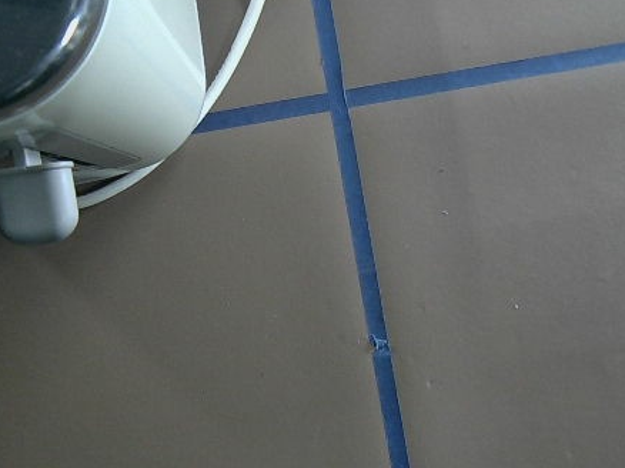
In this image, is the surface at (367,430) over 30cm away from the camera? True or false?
true
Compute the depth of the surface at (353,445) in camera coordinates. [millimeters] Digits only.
358
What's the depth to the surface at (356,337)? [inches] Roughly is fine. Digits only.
14
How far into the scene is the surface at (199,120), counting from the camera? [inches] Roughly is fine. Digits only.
14
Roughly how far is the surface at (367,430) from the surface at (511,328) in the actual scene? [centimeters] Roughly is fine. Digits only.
10
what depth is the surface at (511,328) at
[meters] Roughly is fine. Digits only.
0.36
